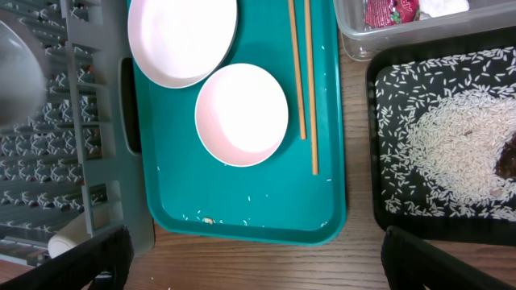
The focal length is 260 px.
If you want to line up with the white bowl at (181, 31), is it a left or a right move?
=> Left.
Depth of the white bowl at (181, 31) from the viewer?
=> 37.7 cm.
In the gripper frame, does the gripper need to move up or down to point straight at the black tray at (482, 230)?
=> Down.
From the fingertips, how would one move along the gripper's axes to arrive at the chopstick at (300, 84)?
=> 5.2 cm to the right, then 0.6 cm up, then 24.7 cm forward.
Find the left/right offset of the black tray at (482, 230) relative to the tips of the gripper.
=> 22.6 cm to the right.
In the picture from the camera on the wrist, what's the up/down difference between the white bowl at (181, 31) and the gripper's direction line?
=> 6.3 cm up.
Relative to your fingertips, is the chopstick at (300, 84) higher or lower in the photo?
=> Higher.
